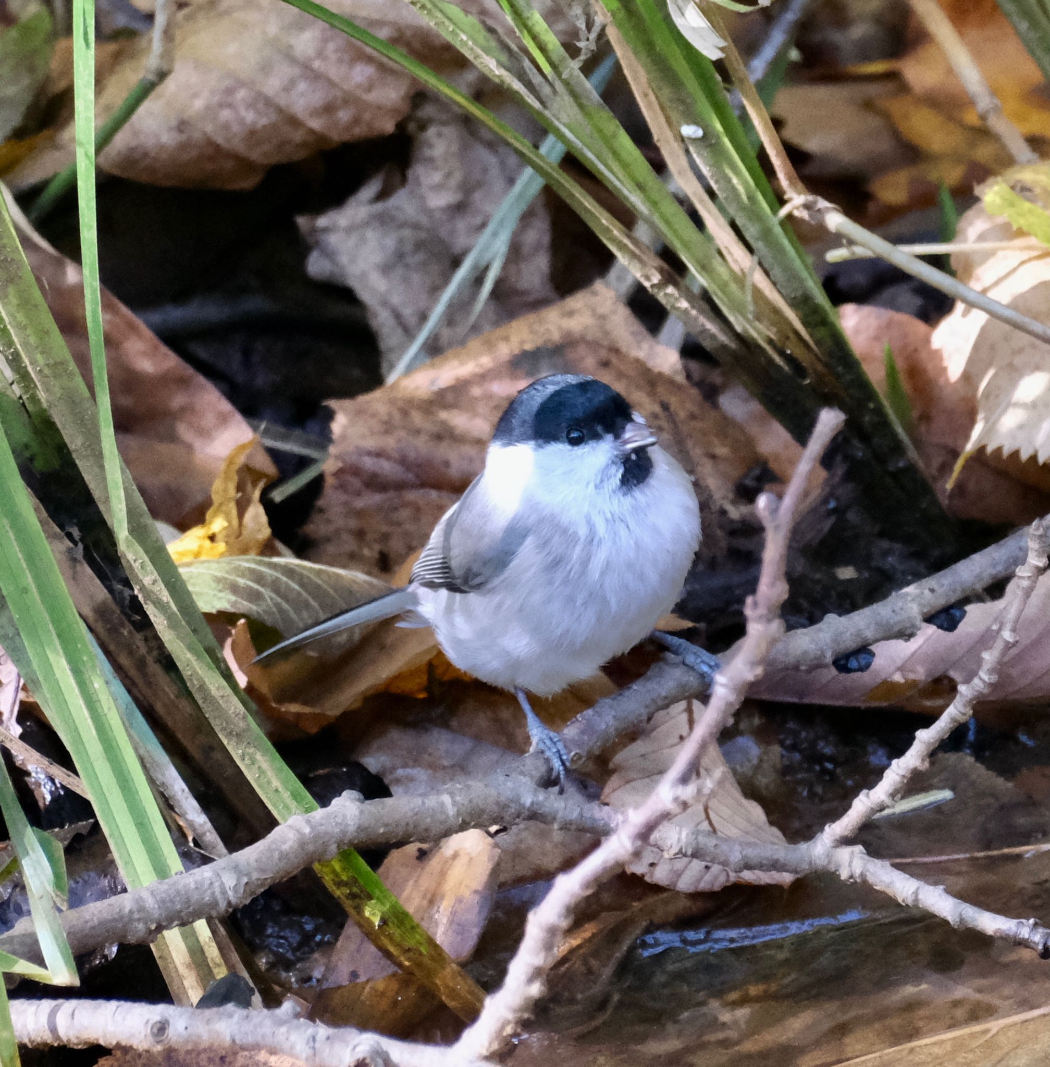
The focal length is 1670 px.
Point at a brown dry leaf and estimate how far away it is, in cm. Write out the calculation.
Position in the image: (463, 413)
Endpoints: (325, 474), (694, 391)
Apparent size = sqrt((694 - 325)^2 + (474 - 391)^2) = 378 px
Actual size: about 8.0 cm
Distance from the camera = focal length * actual size / apparent size = 1670 * 8.0 / 378 = 35.3 cm
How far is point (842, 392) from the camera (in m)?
0.308
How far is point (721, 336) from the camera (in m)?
0.306
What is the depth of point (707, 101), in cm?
28.4
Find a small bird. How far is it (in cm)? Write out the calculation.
Position in the image: (551, 550)
Endpoints: (455, 662), (646, 426)
Apparent size = sqrt((646 - 455)^2 + (662 - 426)^2) = 304 px
Actual size: about 5.3 cm
Distance from the camera = focal length * actual size / apparent size = 1670 * 5.3 / 304 = 29.1 cm
